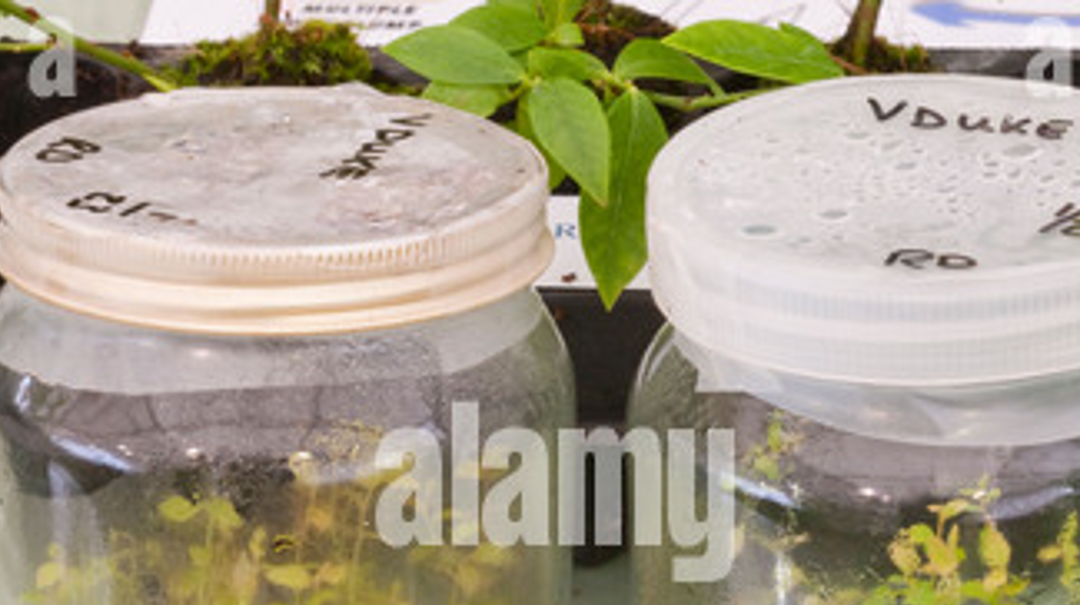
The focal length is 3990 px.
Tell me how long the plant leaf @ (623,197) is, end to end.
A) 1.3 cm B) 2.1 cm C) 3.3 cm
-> C)
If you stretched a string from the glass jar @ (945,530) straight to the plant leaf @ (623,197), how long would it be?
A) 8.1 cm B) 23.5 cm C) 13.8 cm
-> A)
